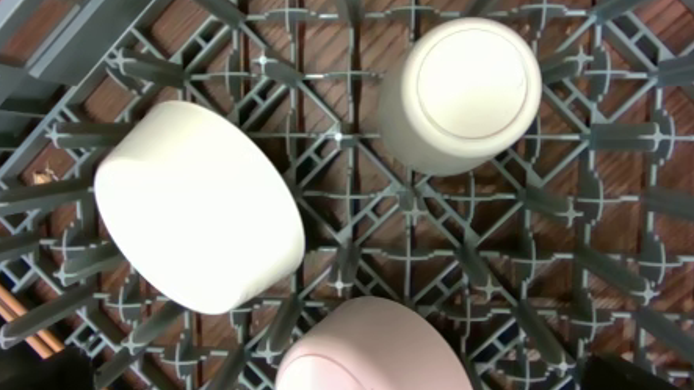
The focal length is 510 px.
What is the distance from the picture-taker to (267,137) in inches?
13.40

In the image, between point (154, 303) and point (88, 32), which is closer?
point (88, 32)

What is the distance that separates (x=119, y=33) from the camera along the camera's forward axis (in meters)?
0.325

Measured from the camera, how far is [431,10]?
31.4cm

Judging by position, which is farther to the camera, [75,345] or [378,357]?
[75,345]

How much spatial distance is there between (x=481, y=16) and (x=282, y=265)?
17.1cm

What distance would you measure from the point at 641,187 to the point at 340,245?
0.198 meters

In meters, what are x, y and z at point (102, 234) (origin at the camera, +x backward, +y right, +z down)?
(-0.360, -0.176, 0.028)

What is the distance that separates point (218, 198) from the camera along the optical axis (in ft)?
0.760

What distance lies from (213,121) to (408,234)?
0.504ft

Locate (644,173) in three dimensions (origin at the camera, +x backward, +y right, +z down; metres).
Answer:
(-0.326, 0.189, -0.014)

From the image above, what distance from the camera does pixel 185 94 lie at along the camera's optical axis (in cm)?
33.7

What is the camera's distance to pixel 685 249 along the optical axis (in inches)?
13.14

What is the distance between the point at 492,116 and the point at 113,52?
0.253 meters

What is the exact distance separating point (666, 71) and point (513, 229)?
0.429ft

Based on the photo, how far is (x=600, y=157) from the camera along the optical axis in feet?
1.070

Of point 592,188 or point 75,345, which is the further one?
point 75,345

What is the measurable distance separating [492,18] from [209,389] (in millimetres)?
293

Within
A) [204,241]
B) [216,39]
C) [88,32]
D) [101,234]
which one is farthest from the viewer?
[101,234]

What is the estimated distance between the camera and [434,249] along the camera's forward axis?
0.338 metres

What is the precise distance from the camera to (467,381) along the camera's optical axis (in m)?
0.260

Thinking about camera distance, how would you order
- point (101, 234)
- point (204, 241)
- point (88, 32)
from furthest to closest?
1. point (101, 234)
2. point (88, 32)
3. point (204, 241)

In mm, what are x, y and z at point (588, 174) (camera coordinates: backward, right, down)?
(-323, 152, -13)
